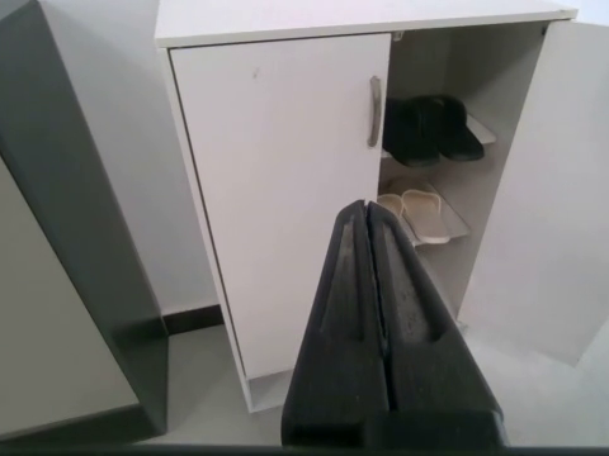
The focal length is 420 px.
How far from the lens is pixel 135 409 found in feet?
2.286

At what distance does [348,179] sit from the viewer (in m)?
0.506

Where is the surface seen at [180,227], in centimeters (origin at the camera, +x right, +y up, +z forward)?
(-22.9, 0.1, 79.3)

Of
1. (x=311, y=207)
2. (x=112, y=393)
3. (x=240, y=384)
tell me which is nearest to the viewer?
(x=311, y=207)

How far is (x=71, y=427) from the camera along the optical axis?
2.262 ft

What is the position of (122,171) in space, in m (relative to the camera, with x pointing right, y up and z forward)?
(-0.298, 0.093, 0.705)

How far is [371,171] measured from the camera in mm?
507

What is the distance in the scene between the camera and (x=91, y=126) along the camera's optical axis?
2.151ft

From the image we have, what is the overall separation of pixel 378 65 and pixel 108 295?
0.485 meters

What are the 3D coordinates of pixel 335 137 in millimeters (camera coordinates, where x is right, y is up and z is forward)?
(36, 102, 467)

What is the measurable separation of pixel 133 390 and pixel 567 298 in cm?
71.0

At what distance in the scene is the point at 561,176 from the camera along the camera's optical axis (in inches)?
21.40

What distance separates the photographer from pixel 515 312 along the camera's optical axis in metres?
0.700

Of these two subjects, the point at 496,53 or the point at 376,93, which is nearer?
the point at 376,93

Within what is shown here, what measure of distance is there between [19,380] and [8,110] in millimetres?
385

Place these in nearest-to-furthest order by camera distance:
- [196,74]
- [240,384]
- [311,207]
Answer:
[196,74] < [311,207] < [240,384]

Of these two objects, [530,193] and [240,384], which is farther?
[240,384]

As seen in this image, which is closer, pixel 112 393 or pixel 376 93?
pixel 376 93

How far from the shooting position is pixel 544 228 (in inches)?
23.39

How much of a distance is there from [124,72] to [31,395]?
488mm

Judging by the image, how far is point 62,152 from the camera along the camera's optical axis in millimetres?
541

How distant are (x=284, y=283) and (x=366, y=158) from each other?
0.707ft

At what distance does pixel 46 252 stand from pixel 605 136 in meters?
0.680
